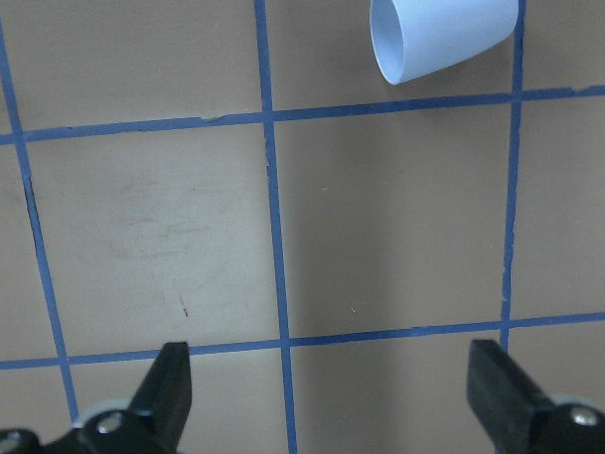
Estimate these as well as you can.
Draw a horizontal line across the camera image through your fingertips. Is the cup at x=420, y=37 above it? Yes.
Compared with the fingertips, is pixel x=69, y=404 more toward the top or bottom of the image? Bottom.
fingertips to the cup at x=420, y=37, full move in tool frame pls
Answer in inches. 3.2 right, 5.8 up, 9.3 forward
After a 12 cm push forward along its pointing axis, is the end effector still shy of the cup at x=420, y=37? Yes.
